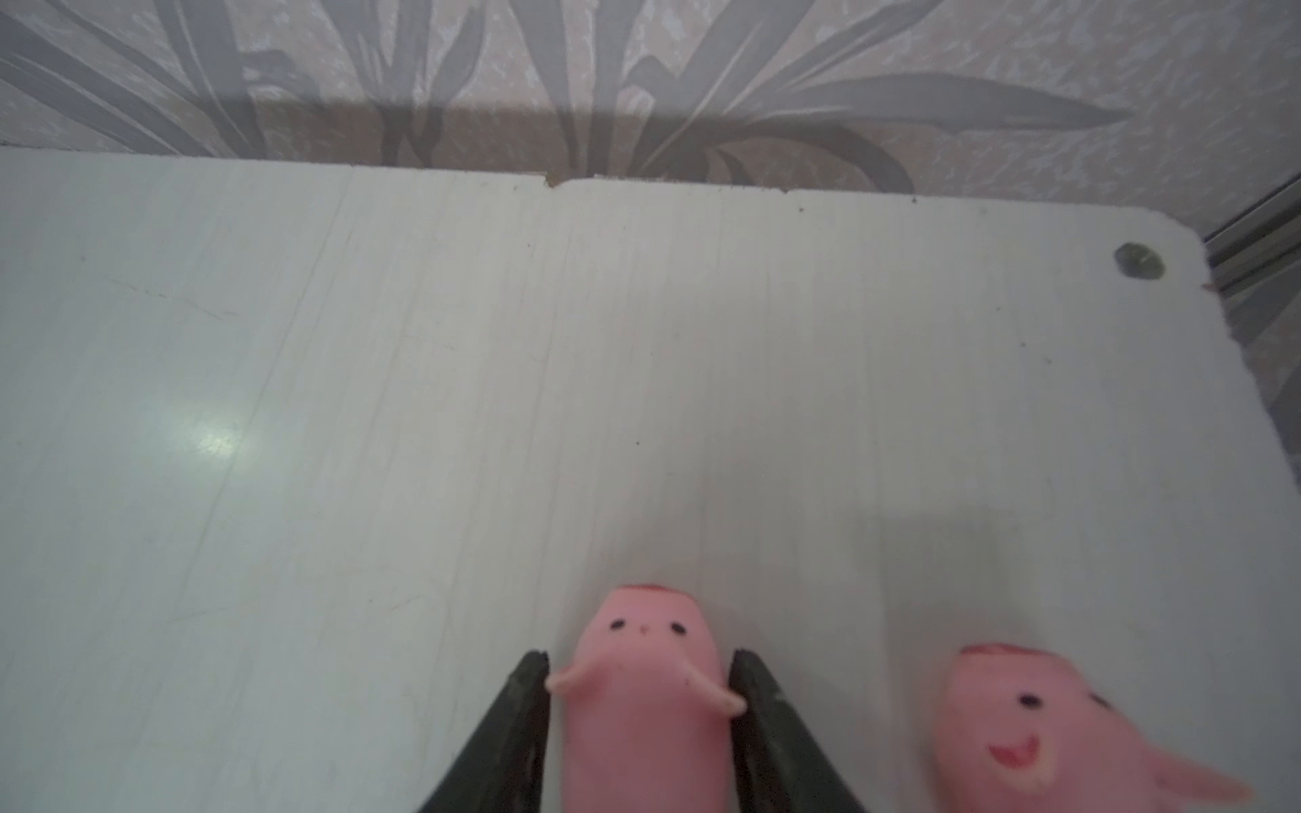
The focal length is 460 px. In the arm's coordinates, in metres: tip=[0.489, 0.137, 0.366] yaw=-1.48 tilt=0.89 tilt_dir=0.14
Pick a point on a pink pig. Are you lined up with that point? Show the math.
Pink pig: pixel (652, 706)
Going straight down, the gripper lands at: (627, 672)
Offset right in the picture ≈ 0.006 m
Offset up in the picture ≈ -0.004 m
Picture right, in the arm's axes = (cos(yaw), sin(yaw)) = (cos(-1.48), sin(-1.48)) = (0.091, -0.996)
Picture up, in the arm's axes = (-sin(yaw), cos(yaw)) = (0.996, 0.091)
Move = offset right × picture right + offset up × picture up = 0.006 × (0.091, -0.996) + (-0.004) × (0.996, 0.091) = (-0.003, -0.006) m
Target = tip + move = (0.489, 0.137) + (-0.003, -0.006) = (0.486, 0.131) m
Distance to move = √((-0.003)² + (-0.006)²) = 0.007 m
Lined up (within 0.02 m)? 0.007 < 0.02, so yes
